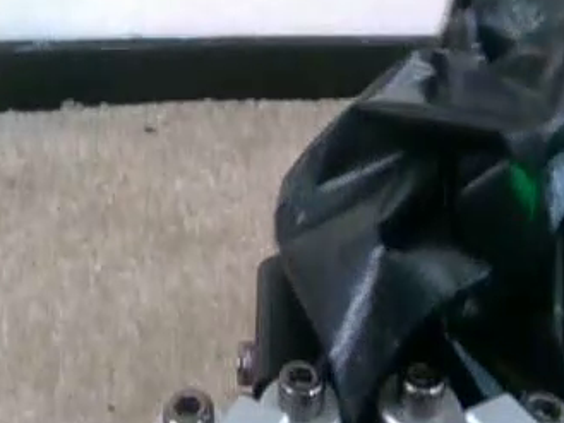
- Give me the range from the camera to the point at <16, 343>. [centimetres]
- The depth is 37.9cm.
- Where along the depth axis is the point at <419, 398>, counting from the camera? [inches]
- Roughly 3.6in from the viewpoint.
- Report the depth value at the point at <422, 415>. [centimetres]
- 9.2cm or so.
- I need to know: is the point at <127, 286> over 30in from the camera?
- no
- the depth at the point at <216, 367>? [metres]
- 0.389m or so.
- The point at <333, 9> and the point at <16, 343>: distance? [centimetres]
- Just about 34.5cm.
